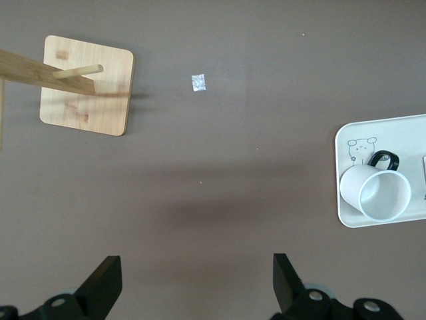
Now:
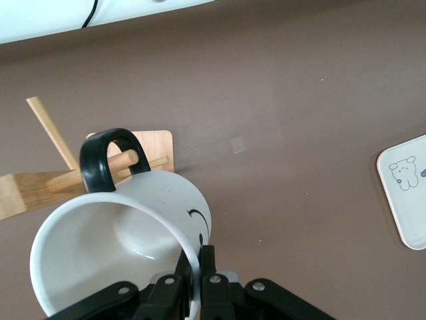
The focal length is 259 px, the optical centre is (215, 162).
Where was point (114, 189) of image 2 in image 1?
moved
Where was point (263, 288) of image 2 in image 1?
on the gripper
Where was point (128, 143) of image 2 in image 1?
moved
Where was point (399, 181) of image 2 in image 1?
[353, 159]
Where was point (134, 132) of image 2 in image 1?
[95, 45]
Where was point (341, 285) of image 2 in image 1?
[268, 242]
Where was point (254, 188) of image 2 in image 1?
[206, 130]
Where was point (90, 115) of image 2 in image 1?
[53, 16]
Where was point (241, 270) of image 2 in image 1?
[176, 205]
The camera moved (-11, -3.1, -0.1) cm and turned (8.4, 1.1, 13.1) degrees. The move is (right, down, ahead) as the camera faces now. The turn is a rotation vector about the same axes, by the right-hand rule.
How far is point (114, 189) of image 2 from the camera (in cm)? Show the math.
In image 1: it moved, so can't triangulate
Depth ≈ 13.8 cm
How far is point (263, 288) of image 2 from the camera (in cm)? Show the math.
In image 1: it moves with the camera, so can't triangulate
Depth ≈ 10.8 cm
